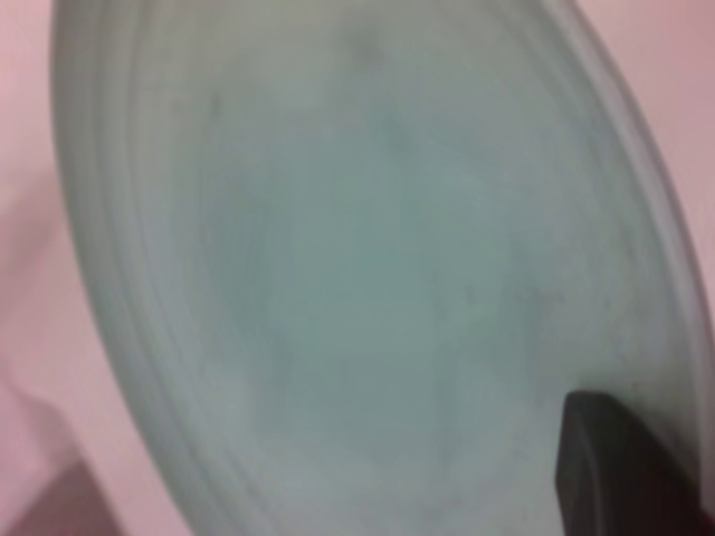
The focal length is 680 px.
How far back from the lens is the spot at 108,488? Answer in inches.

It's roughly 17.3 inches from the lens.

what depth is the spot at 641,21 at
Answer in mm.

Close to 352 millimetres.

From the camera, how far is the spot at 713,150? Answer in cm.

It's about 32.4 centimetres away.

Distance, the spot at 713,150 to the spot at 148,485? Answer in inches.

Estimated: 14.5 inches.

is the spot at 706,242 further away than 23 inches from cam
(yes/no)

no

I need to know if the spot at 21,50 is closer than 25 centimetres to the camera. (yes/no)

no

